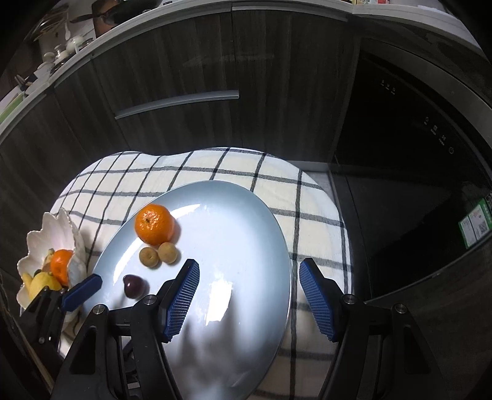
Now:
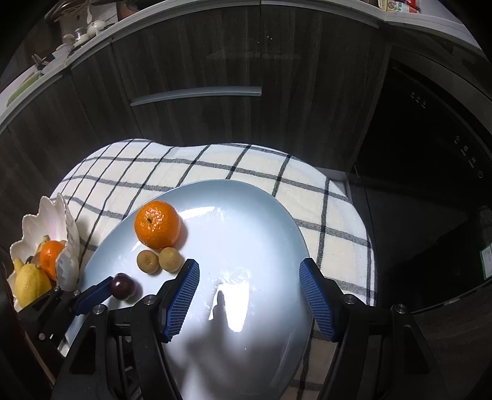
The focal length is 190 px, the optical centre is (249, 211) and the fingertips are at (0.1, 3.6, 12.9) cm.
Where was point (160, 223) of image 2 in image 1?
[157, 222]
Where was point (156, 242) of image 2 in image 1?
[154, 238]
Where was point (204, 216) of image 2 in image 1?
[193, 213]
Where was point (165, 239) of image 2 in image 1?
[162, 235]
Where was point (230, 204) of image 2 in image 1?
[215, 202]
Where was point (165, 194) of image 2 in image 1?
[157, 198]
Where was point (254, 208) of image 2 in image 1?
[237, 204]
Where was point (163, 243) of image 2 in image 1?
[161, 239]
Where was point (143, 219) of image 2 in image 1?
[142, 220]
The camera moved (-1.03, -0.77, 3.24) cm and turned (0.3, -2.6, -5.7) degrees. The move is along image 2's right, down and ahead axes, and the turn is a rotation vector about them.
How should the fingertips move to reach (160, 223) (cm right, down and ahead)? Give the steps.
In image 1: (157, 222)
Lens distortion: small
With the camera's turn undone = (157, 222) rotated by (-0.3, 2.6, 5.7) degrees = (167, 214)
Disparity in y = 214 - 223 = -9 px, too small to triangulate
Estimated depth ~ 15.8 cm
Right of the camera ~ -8.0 cm
Down from the camera ~ 1.0 cm
Offset = (right, down, depth) - fingertips = (-8.0, 1.0, 15.8) - (0.1, 3.6, 12.9) = (-8.1, -2.6, 2.9) cm
If I closed now, would that point be between the fingertips? no
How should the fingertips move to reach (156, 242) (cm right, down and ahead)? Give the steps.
In image 1: (154, 238)
Lens distortion: too large to triangulate
Estimated depth ~ 15.9 cm
Right of the camera ~ -8.6 cm
Down from the camera ~ 2.8 cm
Offset = (right, down, depth) - fingertips = (-8.6, 2.8, 15.9) - (0.1, 3.6, 12.9) = (-8.7, -0.8, 3.0) cm
If I closed now, would that point be between the fingertips? no
